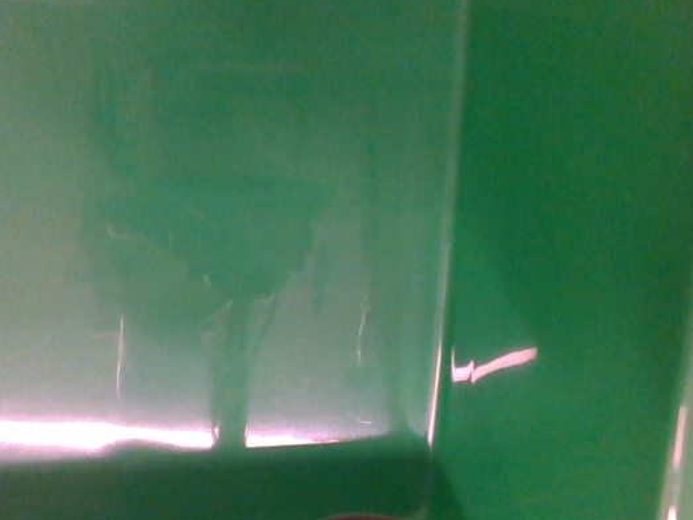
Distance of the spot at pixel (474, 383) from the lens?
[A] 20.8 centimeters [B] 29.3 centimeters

[B]

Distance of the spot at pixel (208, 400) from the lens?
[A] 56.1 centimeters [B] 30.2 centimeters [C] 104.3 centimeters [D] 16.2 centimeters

[B]

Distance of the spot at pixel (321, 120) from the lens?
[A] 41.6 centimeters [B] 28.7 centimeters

[B]

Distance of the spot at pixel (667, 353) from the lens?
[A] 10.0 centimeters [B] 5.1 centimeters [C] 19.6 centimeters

[C]

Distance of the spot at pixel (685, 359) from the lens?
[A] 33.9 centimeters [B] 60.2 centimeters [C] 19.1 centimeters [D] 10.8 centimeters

[C]

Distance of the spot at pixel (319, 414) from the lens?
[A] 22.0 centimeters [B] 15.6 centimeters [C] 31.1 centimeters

[C]

